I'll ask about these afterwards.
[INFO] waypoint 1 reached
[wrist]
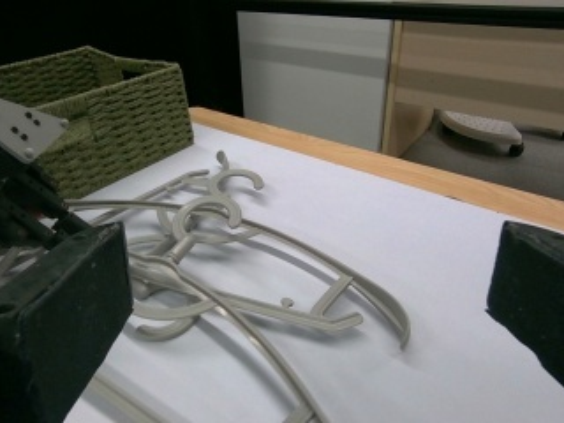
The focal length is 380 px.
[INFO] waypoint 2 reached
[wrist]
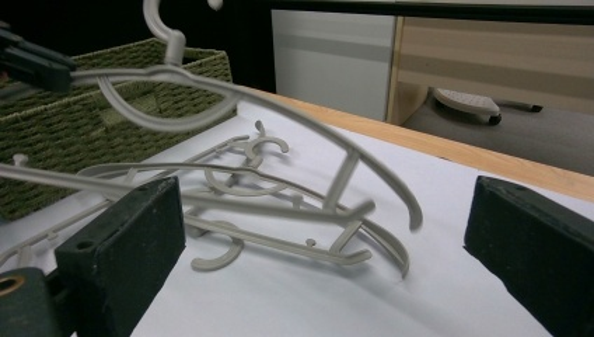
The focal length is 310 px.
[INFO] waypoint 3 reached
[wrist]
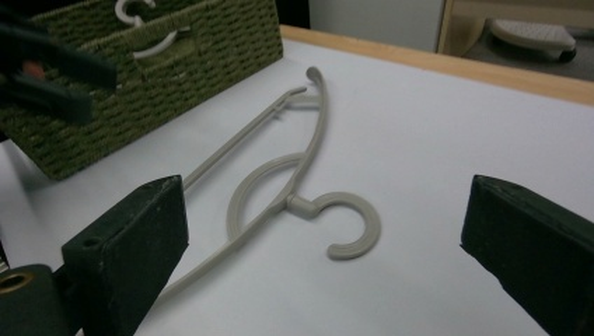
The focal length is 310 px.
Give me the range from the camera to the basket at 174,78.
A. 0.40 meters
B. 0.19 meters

A. 0.40 meters

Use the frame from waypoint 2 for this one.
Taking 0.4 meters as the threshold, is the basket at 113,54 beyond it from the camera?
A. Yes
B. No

A. Yes

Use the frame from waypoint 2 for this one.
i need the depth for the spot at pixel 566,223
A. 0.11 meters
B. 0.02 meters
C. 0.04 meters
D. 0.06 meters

D. 0.06 meters

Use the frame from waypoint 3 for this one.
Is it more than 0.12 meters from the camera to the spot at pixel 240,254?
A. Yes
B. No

A. Yes

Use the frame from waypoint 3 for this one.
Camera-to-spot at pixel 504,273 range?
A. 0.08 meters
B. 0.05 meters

A. 0.08 meters

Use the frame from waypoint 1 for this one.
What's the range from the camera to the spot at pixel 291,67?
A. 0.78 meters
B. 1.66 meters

B. 1.66 meters

